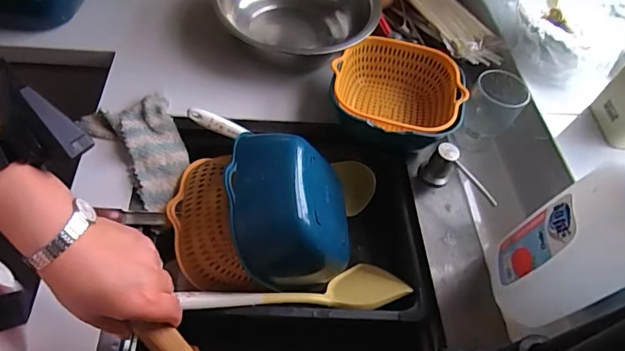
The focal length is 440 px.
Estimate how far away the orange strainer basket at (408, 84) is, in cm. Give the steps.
Edges: (330, 66), (469, 96)
True size ≈ 21.3 cm
Size in pixels = sqrt((469 - 330)^2 + (96 - 66)^2) = 142 px
Depth = focal length * true size / size in pixels = 440 * 21.3 / 142 = 66.0 cm
